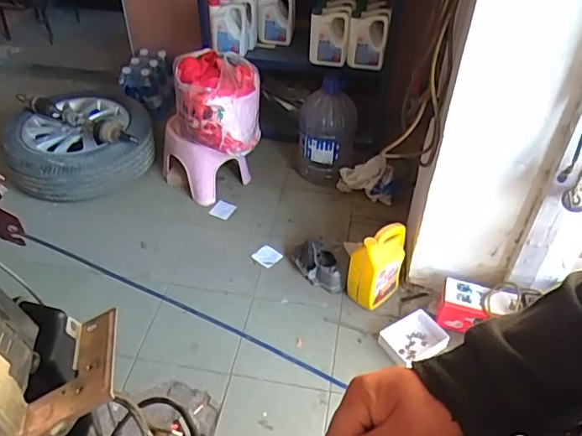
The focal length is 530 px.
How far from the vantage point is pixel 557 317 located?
39.2cm

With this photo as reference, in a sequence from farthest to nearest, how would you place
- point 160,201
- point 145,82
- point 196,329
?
point 145,82
point 160,201
point 196,329

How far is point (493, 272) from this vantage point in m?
1.744

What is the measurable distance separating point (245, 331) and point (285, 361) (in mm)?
165

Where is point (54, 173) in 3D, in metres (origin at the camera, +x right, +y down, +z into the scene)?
(-0.901, -0.168, 1.999)

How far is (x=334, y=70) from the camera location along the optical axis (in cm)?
220.2

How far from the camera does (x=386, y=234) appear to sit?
169.2 cm

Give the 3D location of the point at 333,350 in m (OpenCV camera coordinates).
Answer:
(0.137, 0.423, 1.680)

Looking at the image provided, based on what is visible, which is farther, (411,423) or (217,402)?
(217,402)

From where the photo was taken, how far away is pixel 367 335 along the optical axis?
5.613 feet

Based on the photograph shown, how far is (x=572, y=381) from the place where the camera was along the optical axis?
1.227ft

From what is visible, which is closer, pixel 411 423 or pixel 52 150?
pixel 411 423

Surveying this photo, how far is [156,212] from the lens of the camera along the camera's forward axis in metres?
2.054

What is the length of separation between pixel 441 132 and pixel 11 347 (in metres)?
1.266

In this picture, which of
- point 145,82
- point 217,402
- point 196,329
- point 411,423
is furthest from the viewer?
point 145,82

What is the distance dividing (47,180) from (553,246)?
179.9cm

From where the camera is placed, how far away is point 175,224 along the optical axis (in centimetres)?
203.5

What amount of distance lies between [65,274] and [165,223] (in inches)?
15.91

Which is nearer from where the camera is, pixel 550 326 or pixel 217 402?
pixel 550 326

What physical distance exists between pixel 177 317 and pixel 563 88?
1.322 metres

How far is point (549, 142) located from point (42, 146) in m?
1.844

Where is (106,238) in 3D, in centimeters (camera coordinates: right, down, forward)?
(-69.1, 7.7, 196.5)

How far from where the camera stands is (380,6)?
2.112m
